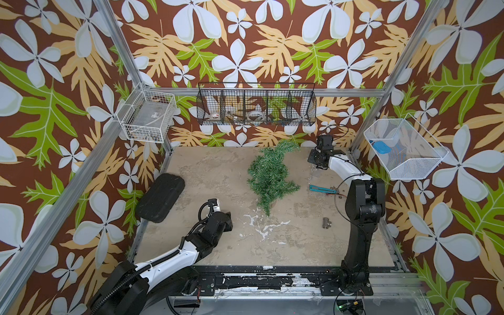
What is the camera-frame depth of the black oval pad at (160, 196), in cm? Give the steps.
True span ≈ 16.4 cm
Edges: (146, 188), (173, 205)
Span in the image = √((173 − 146)² + (205 − 188)²) = 32 px
Focal length ≈ 190 px
Depth = focal length × true span ÷ span in the image = 190 × 16.4 ÷ 32 = 97.4 cm
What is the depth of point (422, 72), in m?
0.768
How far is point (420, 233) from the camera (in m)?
0.766
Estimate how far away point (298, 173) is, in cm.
110.8
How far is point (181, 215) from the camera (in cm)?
95.0
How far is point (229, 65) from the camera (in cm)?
86.5
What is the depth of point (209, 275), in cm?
78.3
